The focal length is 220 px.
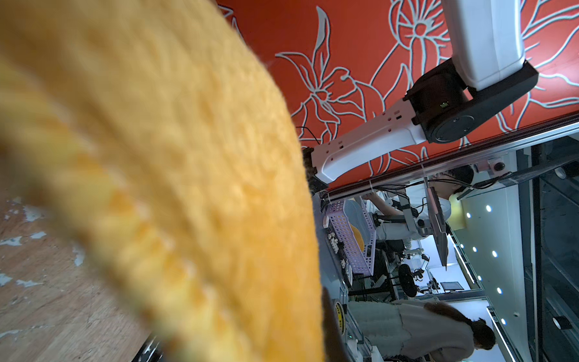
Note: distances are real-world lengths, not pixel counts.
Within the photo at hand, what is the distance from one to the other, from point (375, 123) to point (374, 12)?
0.367 metres

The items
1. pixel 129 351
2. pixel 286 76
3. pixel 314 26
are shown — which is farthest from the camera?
pixel 286 76

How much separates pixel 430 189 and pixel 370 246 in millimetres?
404

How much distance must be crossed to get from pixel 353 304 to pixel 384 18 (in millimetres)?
1357

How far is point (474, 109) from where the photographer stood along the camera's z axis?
0.254m

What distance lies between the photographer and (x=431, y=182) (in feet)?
2.309

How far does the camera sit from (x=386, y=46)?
1.895 feet

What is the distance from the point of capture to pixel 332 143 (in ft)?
1.426

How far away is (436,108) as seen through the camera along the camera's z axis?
0.937 feet

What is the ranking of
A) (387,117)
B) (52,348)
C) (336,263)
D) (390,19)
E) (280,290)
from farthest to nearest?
(336,263) > (390,19) > (387,117) > (52,348) > (280,290)

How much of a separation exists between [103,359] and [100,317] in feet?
0.106

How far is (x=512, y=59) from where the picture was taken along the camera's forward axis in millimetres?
212

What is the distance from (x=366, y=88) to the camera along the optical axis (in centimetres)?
64.1

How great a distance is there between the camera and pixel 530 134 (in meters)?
0.556

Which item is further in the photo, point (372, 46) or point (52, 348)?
point (372, 46)

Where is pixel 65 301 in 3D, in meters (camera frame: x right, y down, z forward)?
(-0.183, 0.092, 0.189)

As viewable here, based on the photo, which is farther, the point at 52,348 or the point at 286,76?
the point at 286,76

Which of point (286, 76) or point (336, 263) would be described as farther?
point (336, 263)

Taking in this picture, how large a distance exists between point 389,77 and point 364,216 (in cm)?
58.0

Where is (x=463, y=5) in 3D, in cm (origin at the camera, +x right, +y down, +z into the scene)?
(14.7, -13.9, 17.4)

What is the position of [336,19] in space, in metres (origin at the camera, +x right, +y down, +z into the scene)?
(0.130, -0.414, 0.581)

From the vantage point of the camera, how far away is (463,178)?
0.648 m

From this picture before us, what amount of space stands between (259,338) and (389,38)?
27.64 inches
